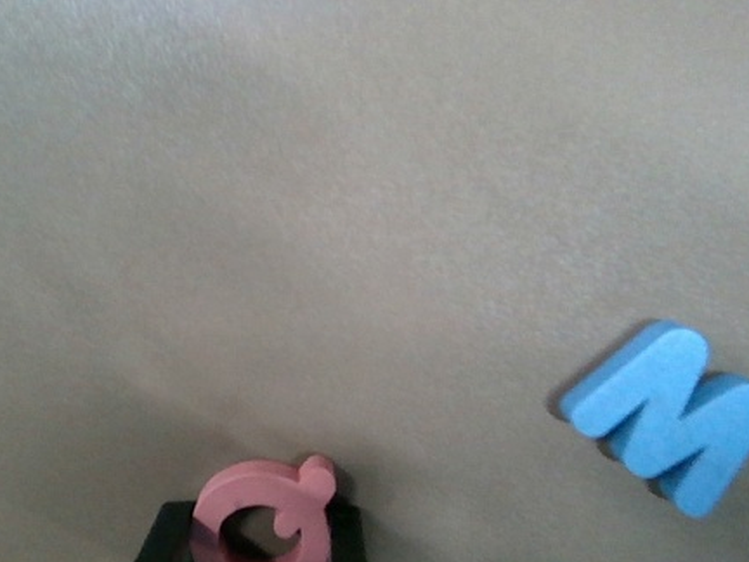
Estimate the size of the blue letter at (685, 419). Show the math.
Physical size ~ 3.6 cm
Edges: (608, 359), (742, 463)
Apparent size = sqrt((742 - 608)**2 + (463 - 359)**2) = 170 px
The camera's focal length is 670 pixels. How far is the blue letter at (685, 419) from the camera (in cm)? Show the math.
Distance = focal length * physical size / apparent size = 670 * 3.6 / 170 = 14.2 cm
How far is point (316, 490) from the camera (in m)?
0.145
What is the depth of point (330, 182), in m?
0.142
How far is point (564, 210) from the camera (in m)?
0.142
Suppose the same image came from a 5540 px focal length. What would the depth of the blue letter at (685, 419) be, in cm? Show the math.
Distance = focal length * physical size / apparent size = 5540 * 3.6 / 170 = 117.3 cm
